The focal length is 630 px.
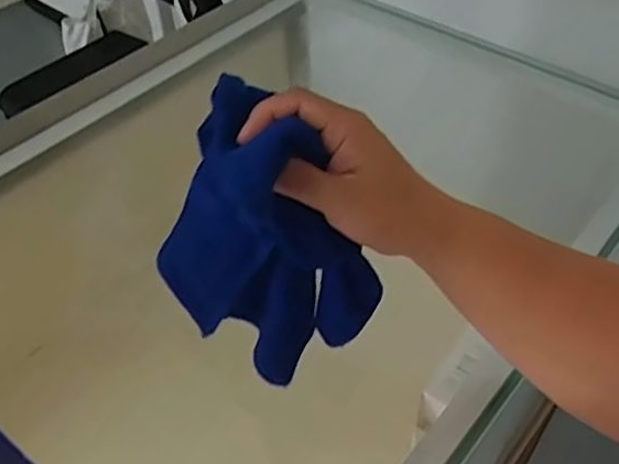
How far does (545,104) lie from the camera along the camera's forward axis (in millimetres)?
707

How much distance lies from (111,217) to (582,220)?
0.616 meters

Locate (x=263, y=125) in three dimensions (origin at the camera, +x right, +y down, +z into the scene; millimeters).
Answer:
(-24, -55, 328)

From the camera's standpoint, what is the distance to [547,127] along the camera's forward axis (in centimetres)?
73.8

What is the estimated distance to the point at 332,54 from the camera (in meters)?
0.847

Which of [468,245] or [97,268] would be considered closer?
[468,245]

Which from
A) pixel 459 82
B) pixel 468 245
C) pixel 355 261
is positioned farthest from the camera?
pixel 459 82

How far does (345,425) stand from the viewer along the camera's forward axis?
579mm

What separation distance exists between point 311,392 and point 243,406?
0.212 ft

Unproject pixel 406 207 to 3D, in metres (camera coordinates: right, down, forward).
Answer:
(0.054, -0.013, 0.349)

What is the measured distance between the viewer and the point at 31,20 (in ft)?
6.744

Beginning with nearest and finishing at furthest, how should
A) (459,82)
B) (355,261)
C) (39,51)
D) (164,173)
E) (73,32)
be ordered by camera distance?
(355,261)
(164,173)
(459,82)
(73,32)
(39,51)

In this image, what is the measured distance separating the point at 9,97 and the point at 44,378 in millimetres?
1179

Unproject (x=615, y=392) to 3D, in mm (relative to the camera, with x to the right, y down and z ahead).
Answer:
(175, 92, 363)

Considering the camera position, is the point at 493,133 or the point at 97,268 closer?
the point at 97,268

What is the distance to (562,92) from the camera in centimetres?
68.4

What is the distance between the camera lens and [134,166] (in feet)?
1.896

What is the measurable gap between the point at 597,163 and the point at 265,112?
0.563 m

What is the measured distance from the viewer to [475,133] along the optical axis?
2.682 feet

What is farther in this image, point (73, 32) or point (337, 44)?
point (73, 32)

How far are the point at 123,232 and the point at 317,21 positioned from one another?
1.325 ft

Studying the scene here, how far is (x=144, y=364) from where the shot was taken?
1.950ft

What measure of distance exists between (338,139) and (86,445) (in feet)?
1.373
